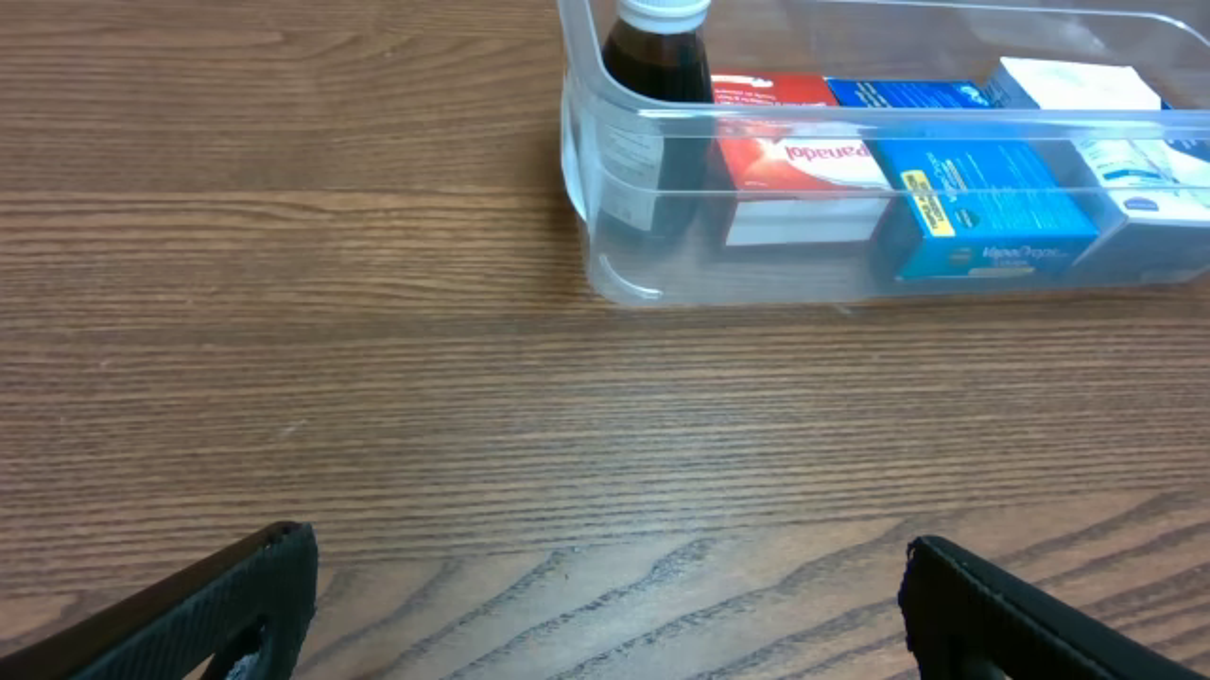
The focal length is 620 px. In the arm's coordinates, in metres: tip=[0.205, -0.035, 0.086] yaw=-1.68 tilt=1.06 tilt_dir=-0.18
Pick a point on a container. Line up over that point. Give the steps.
Container: pixel (624, 246)
Going straight down, the gripper lands at: (562, 651)
Error right in the picture ≈ 0.014 m
Error up in the picture ≈ 0.123 m
Picture right, in the arm's axes = (cos(yaw), sin(yaw)) = (cos(-1.68), sin(-1.68)) = (-0.109, -0.994)
Picture up, in the arm's axes = (-sin(yaw), cos(yaw)) = (0.994, -0.109)
Move = error right × picture right + error up × picture up = 0.014 × (-0.109, -0.994) + 0.123 × (0.994, -0.109) = (0.121, -0.027) m
Goal = tip + move = (0.205, -0.035) + (0.121, -0.027) = (0.326, -0.062) m
Length of the move = √(0.121² + (-0.027)²) = 0.124 m
Lined up to begin with (within 0.02 m)? 0.124 ≥ 0.02, so no
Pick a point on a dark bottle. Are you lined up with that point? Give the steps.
Dark bottle: pixel (658, 53)
Going straight down, the gripper lands at: (562, 651)
Error right in the picture ≈ 0.019 m
Error up in the picture ≈ 0.164 m
Picture right, in the arm's axes = (cos(yaw), sin(yaw)) = (cos(-1.68), sin(-1.68)) = (-0.109, -0.994)
Picture up, in the arm's axes = (-sin(yaw), cos(yaw)) = (0.994, -0.109)
Move = error right × picture right + error up × picture up = 0.019 × (-0.109, -0.994) + 0.164 × (0.994, -0.109) = (0.161, -0.037) m
Goal = tip + move = (0.205, -0.035) + (0.161, -0.037) = (0.366, -0.072) m
Length of the move = √(0.161² + (-0.037)²) = 0.165 m
Lined up (within 0.02 m)? 0.165 ≥ 0.02, so no
